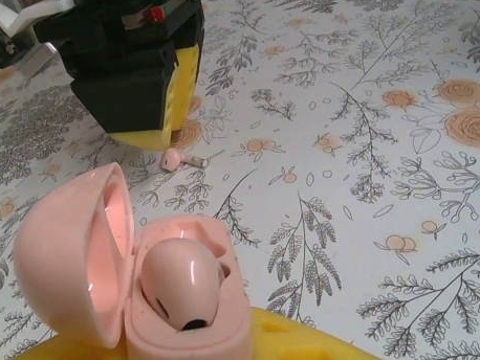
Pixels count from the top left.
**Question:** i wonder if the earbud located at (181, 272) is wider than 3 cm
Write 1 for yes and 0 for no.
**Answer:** 0

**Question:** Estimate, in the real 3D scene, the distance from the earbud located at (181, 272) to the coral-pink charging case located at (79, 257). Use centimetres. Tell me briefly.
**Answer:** It comes to 1.6 cm.

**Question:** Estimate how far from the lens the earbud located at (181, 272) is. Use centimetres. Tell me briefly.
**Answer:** Roughly 6.2 cm.

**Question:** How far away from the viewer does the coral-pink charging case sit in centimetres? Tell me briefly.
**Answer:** That's 5.6 cm.

